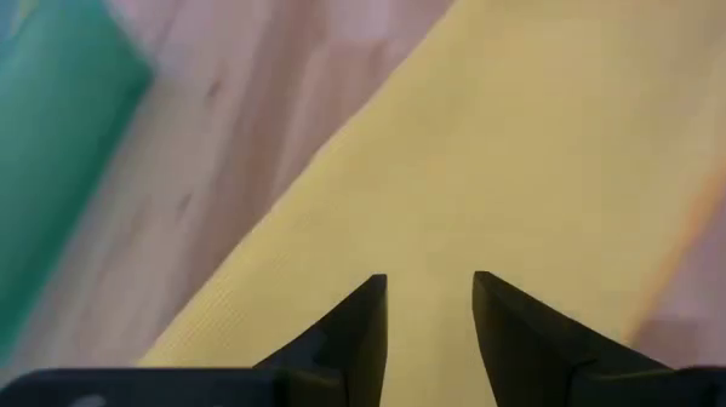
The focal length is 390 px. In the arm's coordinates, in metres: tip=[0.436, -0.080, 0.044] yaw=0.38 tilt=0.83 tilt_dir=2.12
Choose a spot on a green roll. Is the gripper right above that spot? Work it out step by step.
Green roll: pixel (74, 67)
Spot straight below the gripper: (441, 326)
Gap right in the picture ≈ -0.180 m
Gap up in the picture ≈ 0.132 m
Picture right, in the arm's axes = (cos(yaw), sin(yaw)) = (cos(0.38), sin(0.38)) = (0.929, 0.371)
Picture up, in the arm's axes = (-sin(yaw), cos(yaw)) = (-0.371, 0.929)
Move = gap right · picture right + gap up · picture up = -0.180 · (0.929, 0.371) + 0.132 · (-0.371, 0.929) = (-0.216, 0.056) m
Goal = tip + move = (0.436, -0.080) + (-0.216, 0.056) = (0.220, -0.024) m
Distance to move = √((-0.216)² + 0.056²) = 0.223 m
Lined up (within 0.02 m)? 0.223 ≥ 0.02, so no
